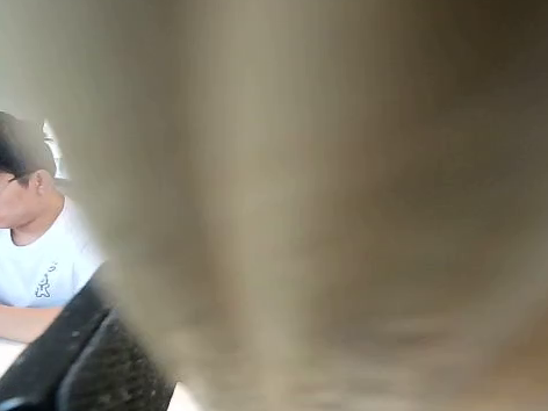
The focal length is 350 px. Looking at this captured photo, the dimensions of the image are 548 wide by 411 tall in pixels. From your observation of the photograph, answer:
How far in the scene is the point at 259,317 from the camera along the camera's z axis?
9.1cm

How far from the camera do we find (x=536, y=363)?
5.8 cm

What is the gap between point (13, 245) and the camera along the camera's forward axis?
38.28 inches

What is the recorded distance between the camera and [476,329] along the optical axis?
0.06m

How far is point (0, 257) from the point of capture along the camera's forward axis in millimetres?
970

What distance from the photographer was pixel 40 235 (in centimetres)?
97.7

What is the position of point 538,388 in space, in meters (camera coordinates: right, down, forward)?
(0.052, 0.036, 0.063)

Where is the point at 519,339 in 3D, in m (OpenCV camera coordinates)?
(0.044, 0.024, 0.058)

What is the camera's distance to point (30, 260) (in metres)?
0.96

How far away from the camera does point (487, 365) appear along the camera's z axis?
0.06 metres

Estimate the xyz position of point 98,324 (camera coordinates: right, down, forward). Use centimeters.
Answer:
(-3.0, 2.0, 6.4)

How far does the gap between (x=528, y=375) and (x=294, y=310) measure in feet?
0.17

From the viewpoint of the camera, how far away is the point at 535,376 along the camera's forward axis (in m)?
0.06
